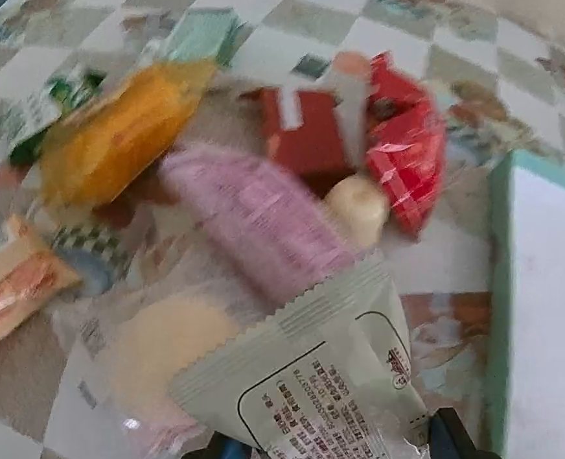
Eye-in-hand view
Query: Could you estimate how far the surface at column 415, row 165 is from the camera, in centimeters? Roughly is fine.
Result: about 18 cm
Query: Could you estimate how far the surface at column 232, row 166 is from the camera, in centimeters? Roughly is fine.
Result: about 15 cm
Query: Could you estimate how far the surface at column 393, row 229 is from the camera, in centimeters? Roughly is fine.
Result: about 22 cm
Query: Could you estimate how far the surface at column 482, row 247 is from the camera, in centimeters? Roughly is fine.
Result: about 22 cm
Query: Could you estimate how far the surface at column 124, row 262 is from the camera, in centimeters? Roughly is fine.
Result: about 19 cm
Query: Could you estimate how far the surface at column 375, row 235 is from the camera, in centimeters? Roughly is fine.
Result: about 19 cm
